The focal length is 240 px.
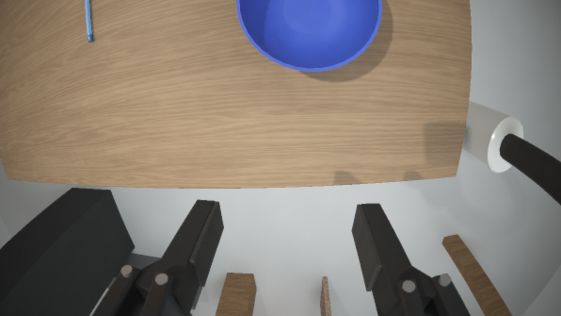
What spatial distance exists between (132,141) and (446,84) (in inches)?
16.60

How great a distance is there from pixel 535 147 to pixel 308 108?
1.010 feet

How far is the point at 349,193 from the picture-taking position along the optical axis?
4.066ft

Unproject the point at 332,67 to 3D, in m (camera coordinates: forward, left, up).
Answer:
(0.198, -0.046, 0.079)

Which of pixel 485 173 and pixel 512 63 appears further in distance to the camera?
pixel 485 173

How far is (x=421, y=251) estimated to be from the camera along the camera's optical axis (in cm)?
140.4

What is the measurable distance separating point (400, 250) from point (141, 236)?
1.815 metres

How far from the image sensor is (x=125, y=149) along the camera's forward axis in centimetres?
29.7

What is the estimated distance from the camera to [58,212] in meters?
1.043

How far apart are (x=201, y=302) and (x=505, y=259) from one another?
9.620ft

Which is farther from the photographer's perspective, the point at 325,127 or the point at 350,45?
the point at 325,127

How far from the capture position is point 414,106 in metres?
0.255

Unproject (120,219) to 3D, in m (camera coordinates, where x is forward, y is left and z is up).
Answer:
(1.393, 1.123, -0.433)

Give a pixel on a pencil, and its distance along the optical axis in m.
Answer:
(88, 13), 0.214 m

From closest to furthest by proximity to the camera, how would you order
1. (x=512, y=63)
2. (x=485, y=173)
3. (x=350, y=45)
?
(x=350, y=45), (x=512, y=63), (x=485, y=173)

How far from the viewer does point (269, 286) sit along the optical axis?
157.4 centimetres

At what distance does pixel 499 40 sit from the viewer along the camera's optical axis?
2.740ft

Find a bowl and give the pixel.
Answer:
[310,22]

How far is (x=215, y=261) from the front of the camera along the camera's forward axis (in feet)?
4.927
